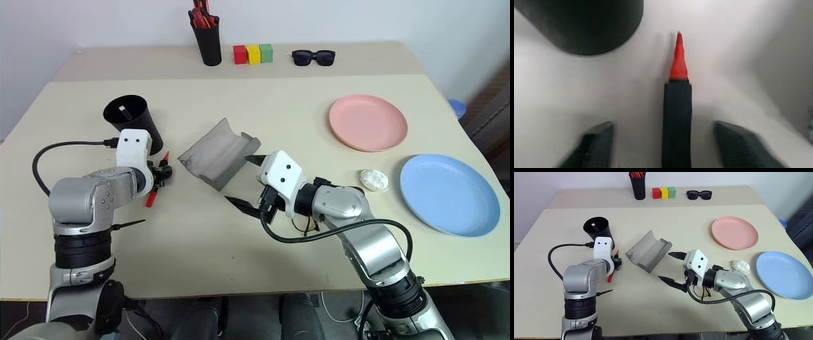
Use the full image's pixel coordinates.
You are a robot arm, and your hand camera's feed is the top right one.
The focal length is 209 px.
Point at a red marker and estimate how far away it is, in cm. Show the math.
Position in the image: (677, 124)
Edge pixels: (662, 133), (690, 133)
Span in the image = 690 - 662 = 28 px
Actual span ≈ 1.3 cm
Depth = focal length * actual span / span in the image = 209 * 1.3 / 28 = 9.7 cm
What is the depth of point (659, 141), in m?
0.101
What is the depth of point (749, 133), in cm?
7.9
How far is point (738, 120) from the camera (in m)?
0.103
